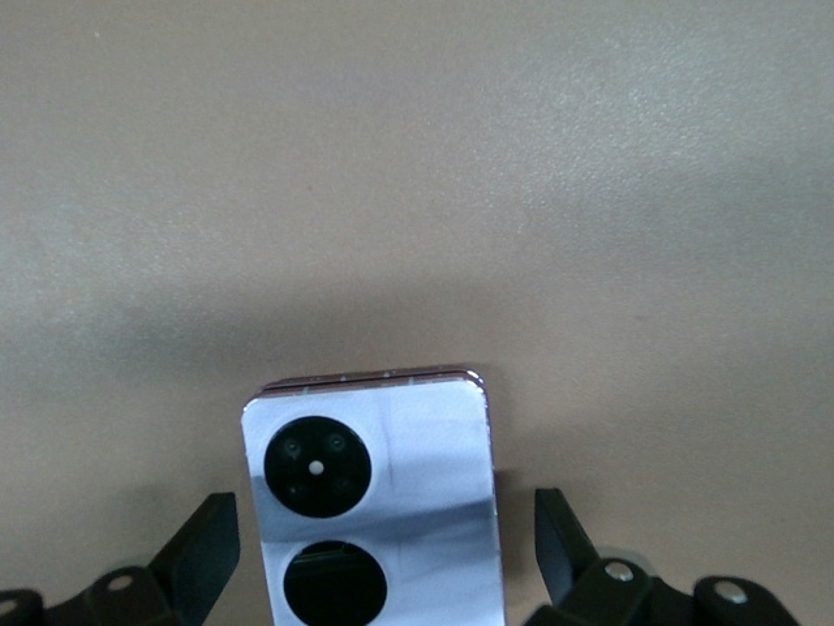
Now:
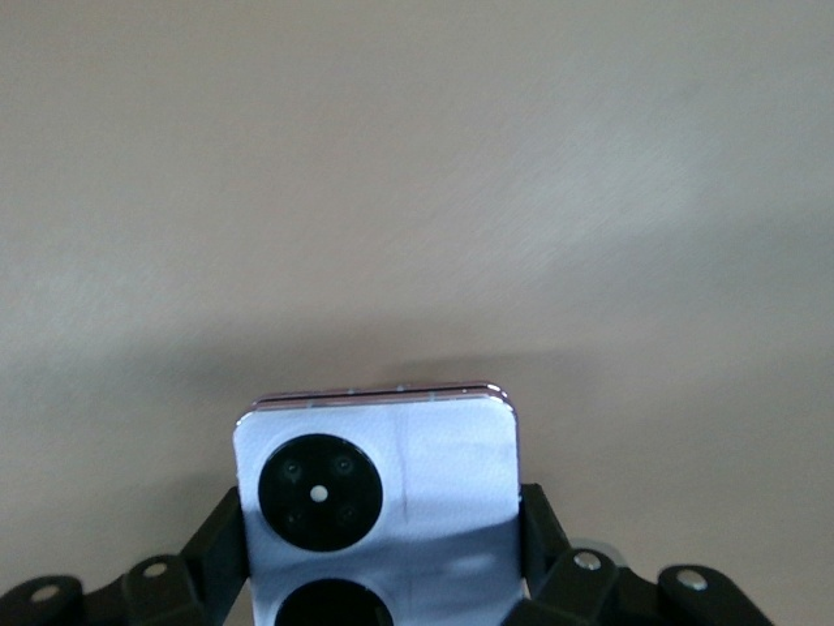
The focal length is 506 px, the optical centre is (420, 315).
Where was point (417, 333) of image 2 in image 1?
[591, 77]
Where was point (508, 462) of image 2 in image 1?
moved
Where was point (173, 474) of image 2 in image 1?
[283, 271]
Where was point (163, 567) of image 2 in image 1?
on the gripper
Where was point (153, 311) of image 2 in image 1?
[250, 59]
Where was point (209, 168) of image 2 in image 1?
out of view
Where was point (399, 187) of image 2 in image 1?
out of view
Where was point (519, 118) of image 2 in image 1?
out of view
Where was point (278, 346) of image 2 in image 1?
[412, 100]
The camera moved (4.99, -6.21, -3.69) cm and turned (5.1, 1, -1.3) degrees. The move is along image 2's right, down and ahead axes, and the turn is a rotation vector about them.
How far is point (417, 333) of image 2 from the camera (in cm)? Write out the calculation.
In image 1: (591, 77)
Lens distortion: small
With the camera's turn undone = (591, 77) rotated by (-5.1, -1, 1.3) degrees = (580, 135)
Shift in y = 135 - 333 = -198 px
Pixels from centre = 135 - 315 = -180 px
Depth = (focal length × move down - pixels from centre × move ahead) / shift = (506 × (-6.21) - (-180) × (-3.69)) / (-198) = (-3142.26 - 664.2) / (-198) = -3806.46 / (-198) = 19.2 cm
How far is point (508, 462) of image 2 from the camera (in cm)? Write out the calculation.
In image 1: it moved, so can't triangulate
Depth by eye ≈ 12.9 cm
